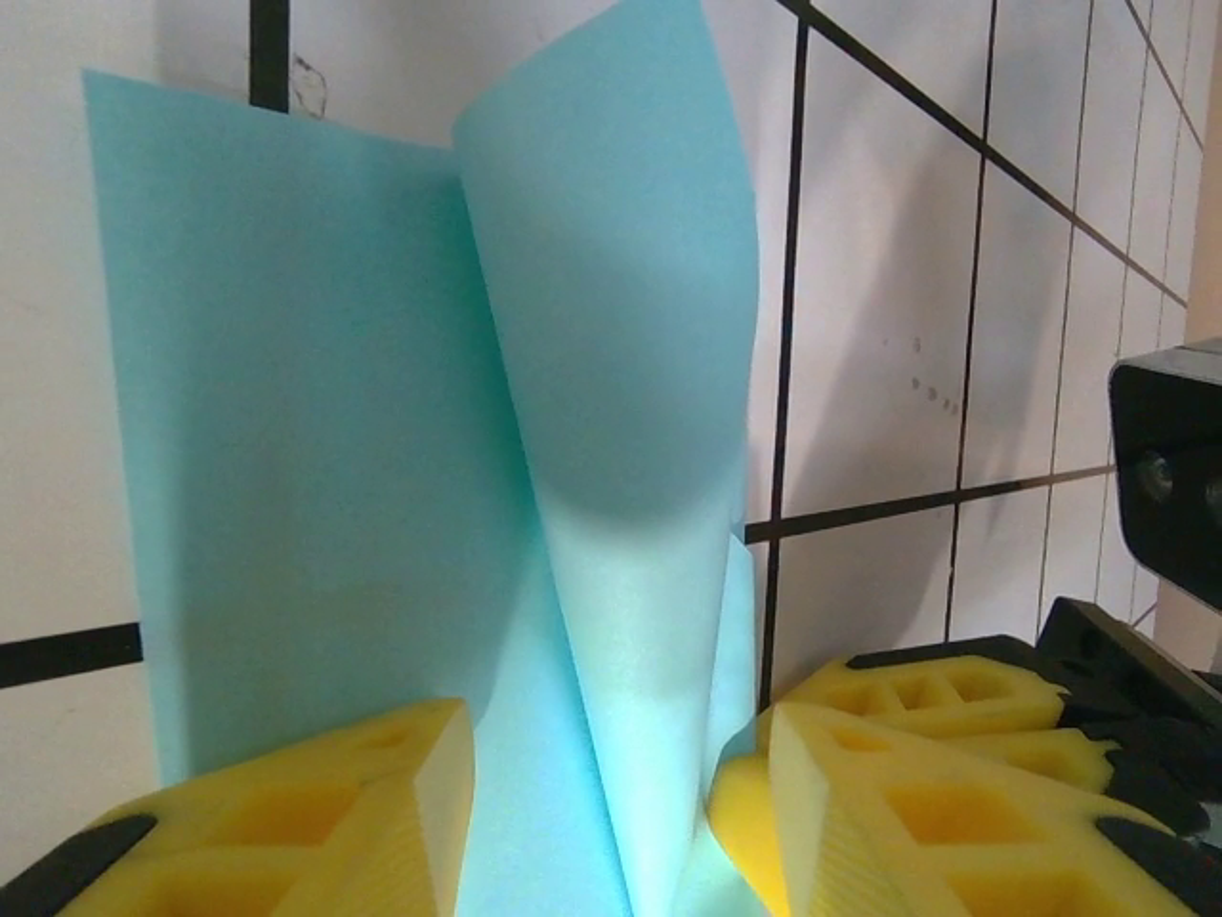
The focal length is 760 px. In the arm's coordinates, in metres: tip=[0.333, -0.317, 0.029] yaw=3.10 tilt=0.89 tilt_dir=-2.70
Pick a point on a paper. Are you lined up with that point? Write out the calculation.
Paper: at (346, 562)
Where the gripper would land if it went straight down: (518, 696)
Gap right in the image ≈ -0.025 m
Gap up in the image ≈ 0.023 m
Image right, in the arm's axes = (cos(yaw), sin(yaw)) = (cos(3.10), sin(3.10)) = (-0.999, 0.042)
Image up, in the arm's axes = (-sin(yaw), cos(yaw)) = (-0.042, -0.999)
Move = gap right · image right + gap up · image up = -0.025 · (-0.999, 0.042) + 0.023 · (-0.042, -0.999) = (0.024, -0.024) m
Goal = tip + move = (0.333, -0.317) + (0.024, -0.024) = (0.357, -0.341) m
Distance to move = √(0.024² + (-0.024)²) = 0.034 m
Lined up (within 0.02 m)? 0.034 ≥ 0.02, so no
